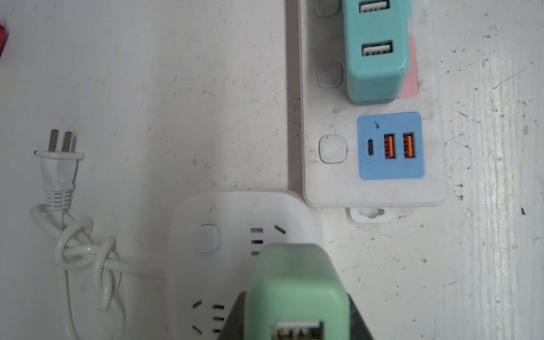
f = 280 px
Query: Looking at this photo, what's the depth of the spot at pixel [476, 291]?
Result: Roughly 16.0 centimeters from the viewpoint.
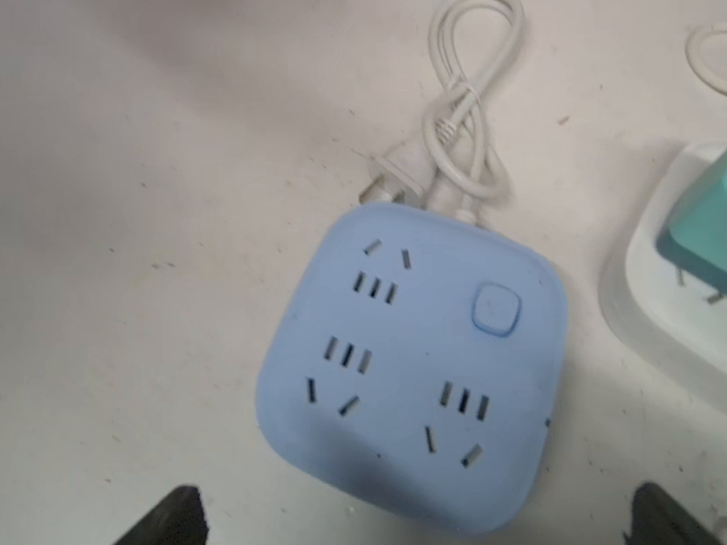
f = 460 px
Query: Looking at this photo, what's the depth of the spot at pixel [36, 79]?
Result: Roughly 27.4 centimeters from the viewpoint.
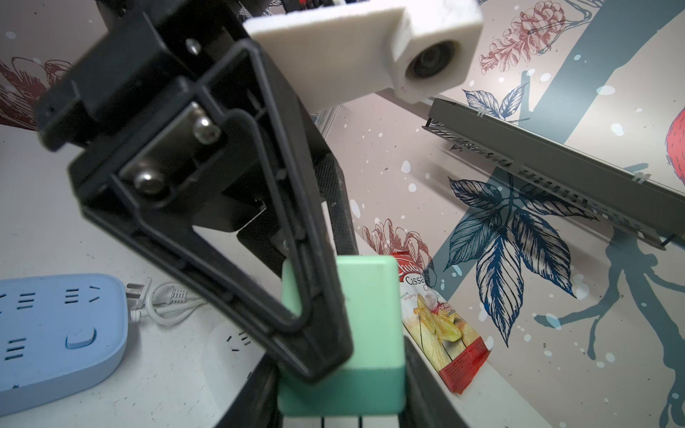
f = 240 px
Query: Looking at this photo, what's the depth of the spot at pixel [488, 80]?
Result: Roughly 58.9 centimeters from the viewpoint.
